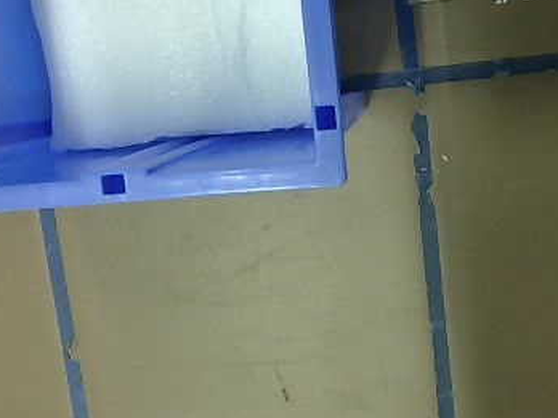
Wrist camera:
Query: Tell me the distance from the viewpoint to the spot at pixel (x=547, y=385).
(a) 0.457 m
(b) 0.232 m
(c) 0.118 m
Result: a
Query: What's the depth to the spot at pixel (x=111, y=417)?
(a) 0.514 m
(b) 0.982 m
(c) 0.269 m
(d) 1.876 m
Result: a
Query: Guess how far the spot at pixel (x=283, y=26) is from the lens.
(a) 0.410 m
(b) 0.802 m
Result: a
